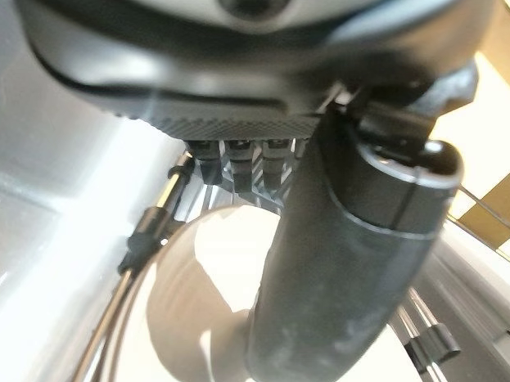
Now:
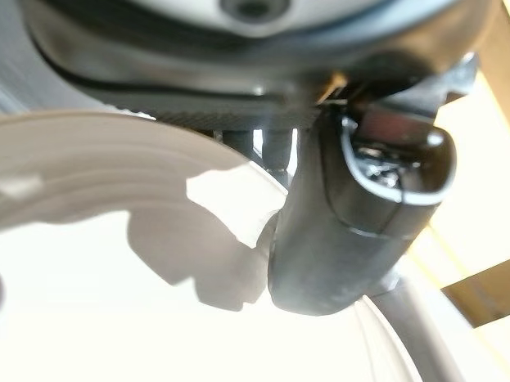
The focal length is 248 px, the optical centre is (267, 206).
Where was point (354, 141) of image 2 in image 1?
on the gripper
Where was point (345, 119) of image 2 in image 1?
moved
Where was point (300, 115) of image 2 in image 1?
on the gripper
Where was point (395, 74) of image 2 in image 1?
on the gripper
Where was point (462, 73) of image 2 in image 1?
on the gripper
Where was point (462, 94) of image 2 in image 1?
on the gripper
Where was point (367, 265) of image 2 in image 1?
on the gripper
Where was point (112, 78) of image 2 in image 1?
on the gripper
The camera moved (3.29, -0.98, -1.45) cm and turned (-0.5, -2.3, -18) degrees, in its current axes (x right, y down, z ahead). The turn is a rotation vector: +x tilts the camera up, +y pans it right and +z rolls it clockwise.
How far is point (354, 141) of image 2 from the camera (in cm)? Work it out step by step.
Match in image 1: it moves with the camera, so can't triangulate
Depth by eye ~ 5.3 cm
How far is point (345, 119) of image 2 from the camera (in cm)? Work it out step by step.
Match in image 1: it moved, so can't triangulate
Depth by eye ~ 5.4 cm
